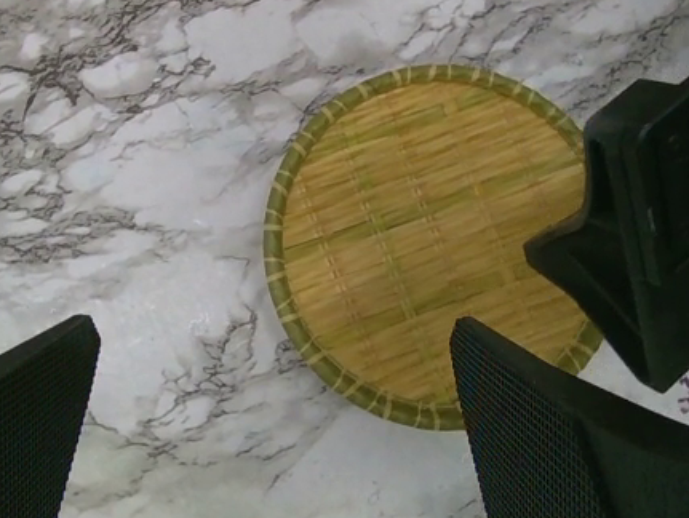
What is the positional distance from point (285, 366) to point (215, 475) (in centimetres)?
6.4

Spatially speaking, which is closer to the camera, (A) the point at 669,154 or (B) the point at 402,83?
(A) the point at 669,154

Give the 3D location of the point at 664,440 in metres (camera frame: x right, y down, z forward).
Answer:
(0.039, 0.022, 0.079)

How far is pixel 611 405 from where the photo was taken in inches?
3.74

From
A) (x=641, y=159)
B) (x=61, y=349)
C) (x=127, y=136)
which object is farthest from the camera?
(x=127, y=136)

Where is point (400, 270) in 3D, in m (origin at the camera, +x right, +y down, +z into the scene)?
(0.027, 0.006, 0.317)

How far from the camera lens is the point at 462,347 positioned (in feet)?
0.463

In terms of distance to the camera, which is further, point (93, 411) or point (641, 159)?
point (93, 411)

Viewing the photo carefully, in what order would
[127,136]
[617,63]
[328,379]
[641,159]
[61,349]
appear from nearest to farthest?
1. [61,349]
2. [641,159]
3. [328,379]
4. [127,136]
5. [617,63]

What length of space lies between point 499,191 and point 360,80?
93mm

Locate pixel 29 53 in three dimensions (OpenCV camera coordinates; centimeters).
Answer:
(-16.4, -10.7, 31.2)

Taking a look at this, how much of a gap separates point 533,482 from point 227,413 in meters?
0.232

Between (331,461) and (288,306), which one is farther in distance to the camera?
(331,461)

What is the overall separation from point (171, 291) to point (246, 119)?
9.7cm

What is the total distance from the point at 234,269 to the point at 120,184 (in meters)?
0.073

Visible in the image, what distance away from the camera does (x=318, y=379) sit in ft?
1.041

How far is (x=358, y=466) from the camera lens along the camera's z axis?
0.317m

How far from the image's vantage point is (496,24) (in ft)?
1.127

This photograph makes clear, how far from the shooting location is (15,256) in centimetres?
30.3

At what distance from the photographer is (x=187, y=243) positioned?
31.4 cm

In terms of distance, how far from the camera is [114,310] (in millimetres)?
307

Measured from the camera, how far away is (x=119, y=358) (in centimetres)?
30.6

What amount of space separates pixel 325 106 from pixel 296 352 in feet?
0.404
